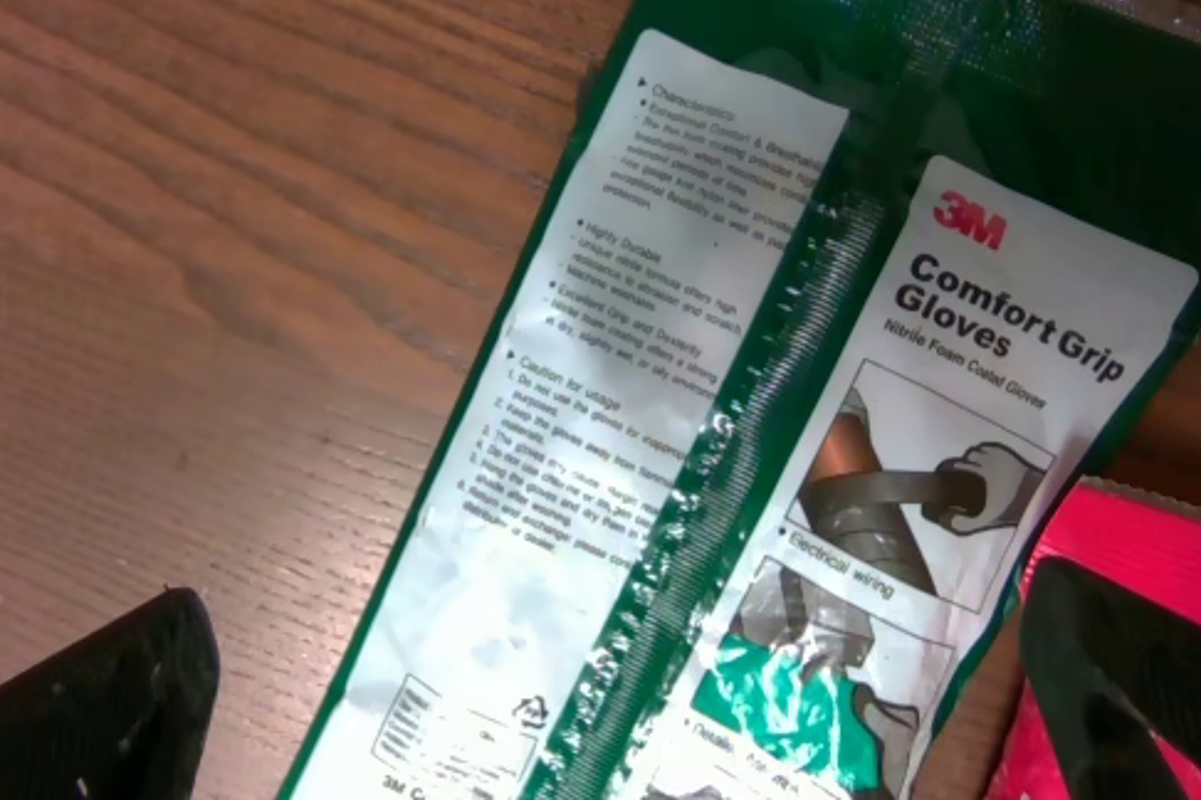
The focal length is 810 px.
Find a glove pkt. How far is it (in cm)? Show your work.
Position in the image: (804, 408)
Edge pixels: (505, 298), (1042, 531)
Span in pixels = √((1042 − 505)² + (531 − 298)²) = 585 px
True span ≈ 12.6 cm
Depth = focal length × true span / span in pixels = 810 × 12.6 / 585 = 17.4 cm
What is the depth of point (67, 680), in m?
0.072
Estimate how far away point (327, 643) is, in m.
0.200
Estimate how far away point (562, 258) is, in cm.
17.7
